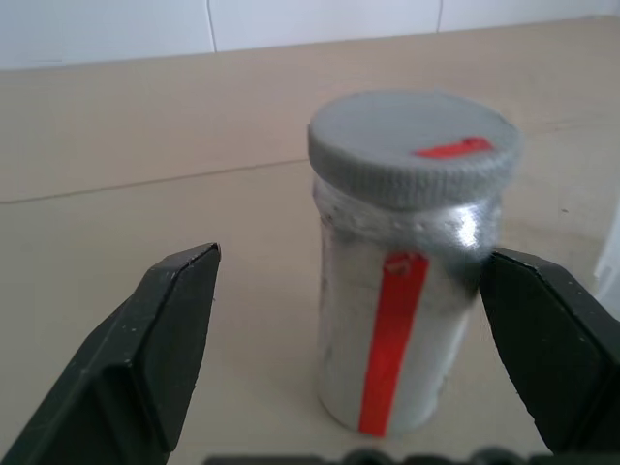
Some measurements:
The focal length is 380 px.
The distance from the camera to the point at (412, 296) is 9.3 centimeters.
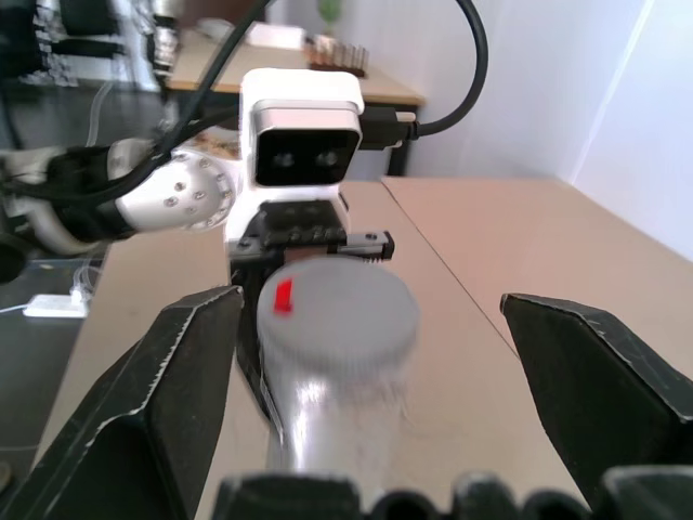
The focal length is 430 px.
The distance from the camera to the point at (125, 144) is 25.5 centimeters.
